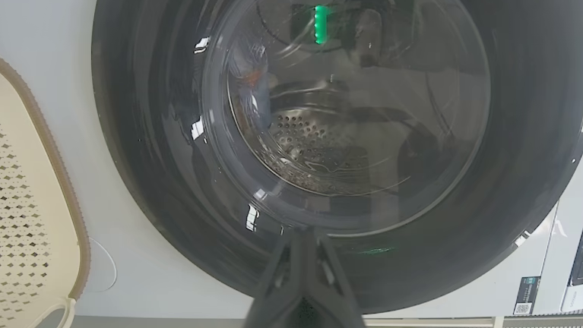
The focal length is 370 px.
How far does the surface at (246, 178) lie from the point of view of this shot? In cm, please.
44.8 centimeters or so.
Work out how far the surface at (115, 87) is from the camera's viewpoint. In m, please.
Close to 0.372 meters.
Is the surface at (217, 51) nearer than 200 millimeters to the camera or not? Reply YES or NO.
NO.
